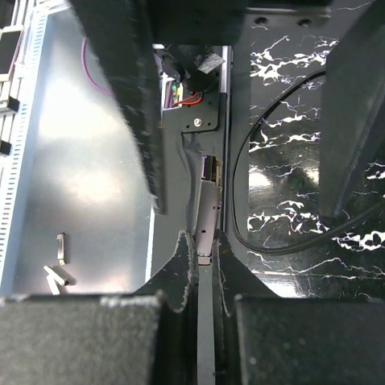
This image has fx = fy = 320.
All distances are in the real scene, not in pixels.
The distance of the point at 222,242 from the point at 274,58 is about 49.9cm.
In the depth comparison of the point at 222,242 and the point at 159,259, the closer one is the point at 222,242.
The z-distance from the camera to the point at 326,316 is 3.2cm.
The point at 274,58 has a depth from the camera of 53.6cm.
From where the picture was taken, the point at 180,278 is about 8.8cm away.
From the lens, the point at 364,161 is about 11.8cm away.
